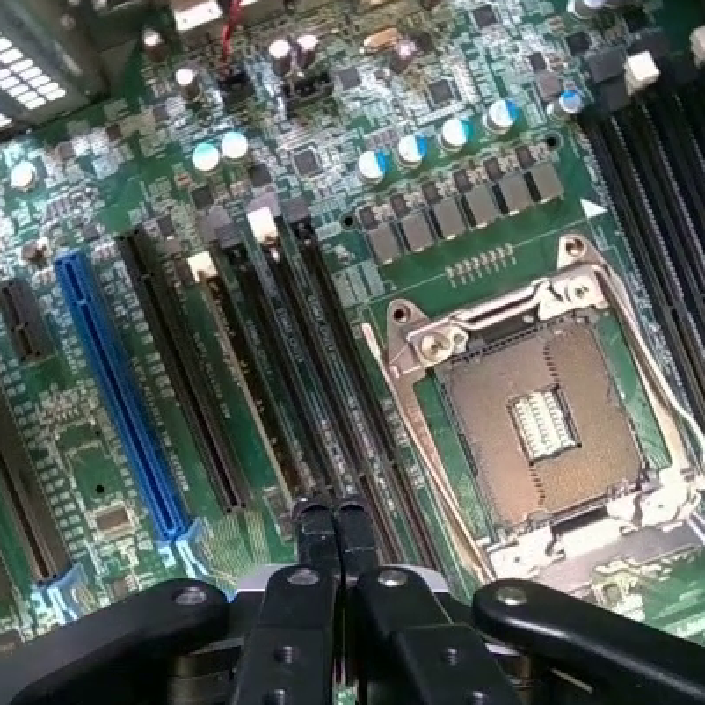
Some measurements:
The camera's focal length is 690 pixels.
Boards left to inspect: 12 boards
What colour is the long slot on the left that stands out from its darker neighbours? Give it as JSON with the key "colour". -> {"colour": "blue"}
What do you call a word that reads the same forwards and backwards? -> A palindrome
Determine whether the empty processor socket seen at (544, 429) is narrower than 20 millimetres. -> nope
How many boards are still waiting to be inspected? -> 12 boards
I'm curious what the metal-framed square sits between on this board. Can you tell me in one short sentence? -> It sits between two groups of long, dark memory slots.
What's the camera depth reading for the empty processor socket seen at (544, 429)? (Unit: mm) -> Around 211 millimetres.
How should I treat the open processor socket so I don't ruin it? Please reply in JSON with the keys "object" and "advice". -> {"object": "processor socket", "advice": "Don't touch the delicate contacts inside; handle only the metal frame and levers, and keep dust out."}
